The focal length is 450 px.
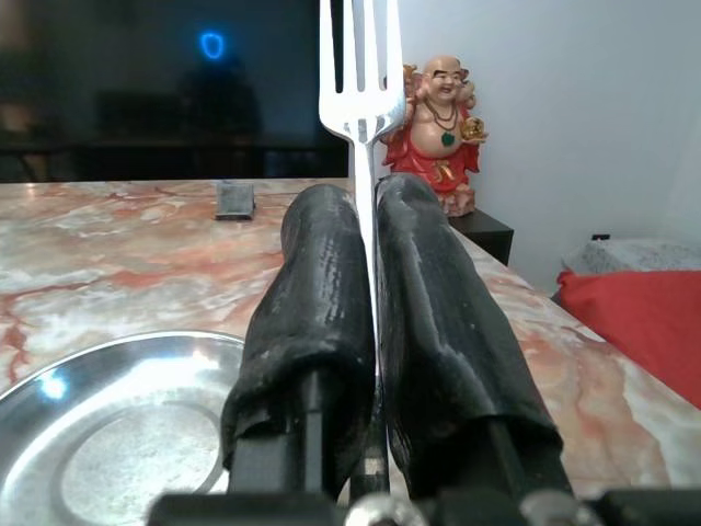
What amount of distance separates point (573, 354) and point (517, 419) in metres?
0.393

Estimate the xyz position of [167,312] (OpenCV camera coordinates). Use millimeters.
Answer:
(-178, 56, 446)

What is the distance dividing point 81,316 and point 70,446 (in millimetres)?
183

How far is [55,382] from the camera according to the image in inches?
12.17

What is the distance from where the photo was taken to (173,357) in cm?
34.7

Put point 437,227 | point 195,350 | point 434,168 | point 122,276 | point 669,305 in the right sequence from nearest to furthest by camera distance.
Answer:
point 437,227, point 195,350, point 122,276, point 669,305, point 434,168

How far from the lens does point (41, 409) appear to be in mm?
296

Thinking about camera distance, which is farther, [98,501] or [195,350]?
[195,350]

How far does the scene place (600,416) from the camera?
33.0 centimetres

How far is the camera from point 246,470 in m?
0.066

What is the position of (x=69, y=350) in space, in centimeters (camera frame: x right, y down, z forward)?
(-23.6, 8.0, 38.0)

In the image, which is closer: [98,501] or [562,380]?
[98,501]

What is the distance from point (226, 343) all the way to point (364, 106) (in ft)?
0.890

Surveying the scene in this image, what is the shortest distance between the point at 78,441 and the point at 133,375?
5.7 cm

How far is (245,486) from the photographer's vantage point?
0.064 m

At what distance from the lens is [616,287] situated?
0.843 m

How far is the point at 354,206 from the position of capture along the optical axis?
0.307ft

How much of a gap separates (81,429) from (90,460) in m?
0.029

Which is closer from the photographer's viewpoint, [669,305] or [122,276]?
[122,276]

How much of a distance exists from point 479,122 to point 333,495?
1357 mm

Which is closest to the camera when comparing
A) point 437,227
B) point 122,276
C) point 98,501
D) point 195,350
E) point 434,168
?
point 437,227

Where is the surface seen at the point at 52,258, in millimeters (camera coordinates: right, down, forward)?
(-374, 0, 567)

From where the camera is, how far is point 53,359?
0.368 metres
